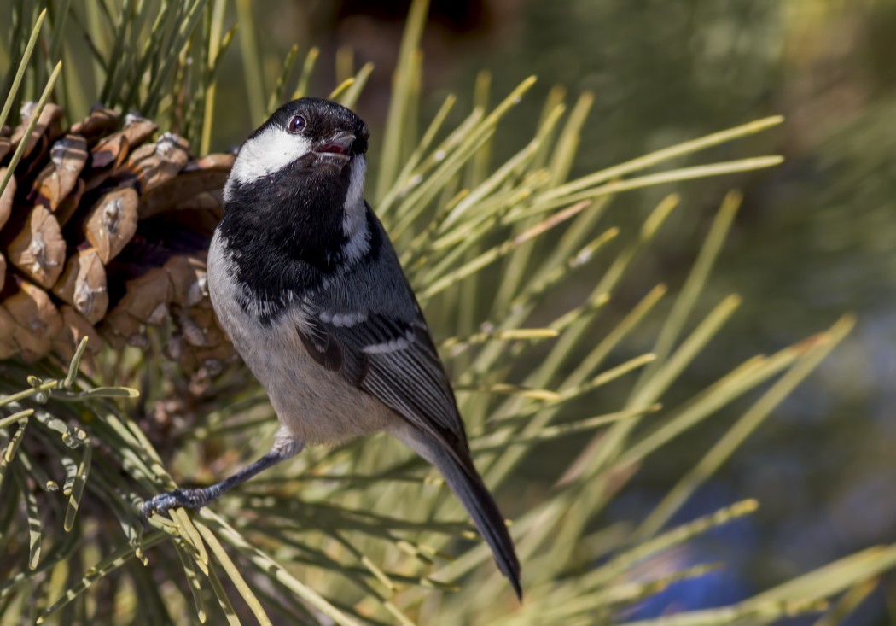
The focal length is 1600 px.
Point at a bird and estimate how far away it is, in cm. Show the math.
Location: (329, 313)
Endpoints: (258, 130), (520, 596)
Apparent span = sqrt((520 - 258)^2 + (596 - 130)^2) = 535 px
True span ≈ 10.3 cm
Distance = focal length * true span / apparent span = 1600 * 10.3 / 535 = 30.8 cm
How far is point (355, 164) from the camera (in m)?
0.304
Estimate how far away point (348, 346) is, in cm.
32.3
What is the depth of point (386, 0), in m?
0.380
